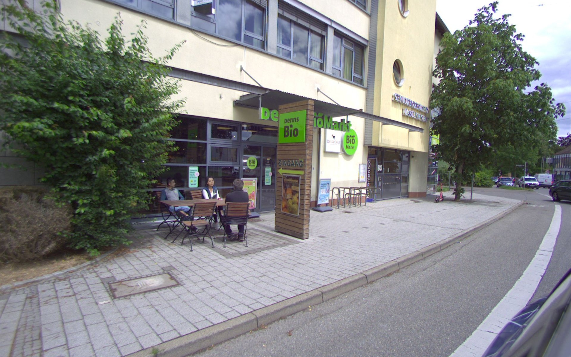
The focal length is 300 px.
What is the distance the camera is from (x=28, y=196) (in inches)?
165

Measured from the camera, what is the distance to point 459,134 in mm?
17393

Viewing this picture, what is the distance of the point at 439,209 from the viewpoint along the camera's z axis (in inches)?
494

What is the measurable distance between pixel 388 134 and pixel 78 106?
12.3 meters

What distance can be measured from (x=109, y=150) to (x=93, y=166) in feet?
1.15

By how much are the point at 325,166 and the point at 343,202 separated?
191 centimetres

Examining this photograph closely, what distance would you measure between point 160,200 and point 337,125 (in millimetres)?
6069

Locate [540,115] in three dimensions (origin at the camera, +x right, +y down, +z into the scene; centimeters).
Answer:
(1230, -272, 1401)

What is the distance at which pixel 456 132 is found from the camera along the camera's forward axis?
17048mm

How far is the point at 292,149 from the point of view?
676 centimetres

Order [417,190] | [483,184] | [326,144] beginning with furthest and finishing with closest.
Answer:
1. [483,184]
2. [417,190]
3. [326,144]

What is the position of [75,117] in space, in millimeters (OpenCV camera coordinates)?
(-2888, -774, 4146)

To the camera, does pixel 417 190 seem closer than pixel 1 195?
No

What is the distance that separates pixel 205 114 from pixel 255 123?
1.72 m

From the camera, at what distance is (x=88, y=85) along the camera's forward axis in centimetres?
432

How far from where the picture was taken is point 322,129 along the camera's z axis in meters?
11.7

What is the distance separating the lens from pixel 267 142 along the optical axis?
9949 millimetres

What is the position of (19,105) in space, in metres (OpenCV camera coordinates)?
(-3.48, -0.89, 3.93)

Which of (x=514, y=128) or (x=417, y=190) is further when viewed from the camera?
(x=417, y=190)

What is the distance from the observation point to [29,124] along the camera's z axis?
3.52 metres

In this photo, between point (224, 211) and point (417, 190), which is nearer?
point (224, 211)

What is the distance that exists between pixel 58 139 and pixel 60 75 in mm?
844

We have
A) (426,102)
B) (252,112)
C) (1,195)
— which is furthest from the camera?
(426,102)
